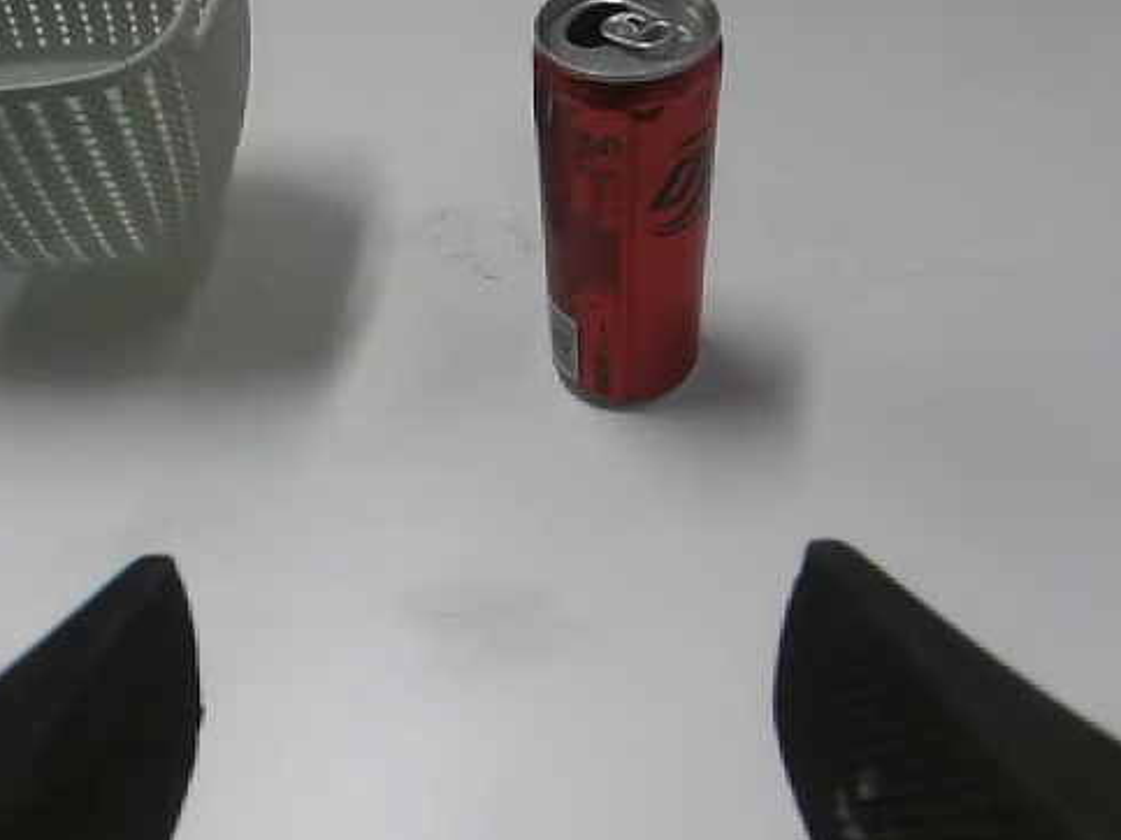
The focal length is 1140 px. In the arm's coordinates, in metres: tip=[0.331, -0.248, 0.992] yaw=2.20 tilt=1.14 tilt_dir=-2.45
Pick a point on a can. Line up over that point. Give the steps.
Can: at (627, 47)
Going straight down, the gripper lands: below the picture
Error right in the picture ≈ 0.033 m
Error up in the picture ≈ 0.211 m
Picture right, in the arm's axes = (cos(yaw), sin(yaw)) = (cos(2.20), sin(2.20)) = (-0.589, 0.808)
Picture up, in the arm's axes = (-sin(yaw), cos(yaw)) = (-0.808, -0.589)
Move = error right × picture right + error up × picture up = 0.033 × (-0.589, 0.808) + 0.211 × (-0.808, -0.589) = (-0.190, -0.098) m
Target = tip + move = (0.331, -0.248) + (-0.190, -0.098) = (0.141, -0.346) m
Distance to move = √((-0.190)² + (-0.098)²) = 0.214 m
Lined up already (within 0.02 m)? 0.214 ≥ 0.02, so no
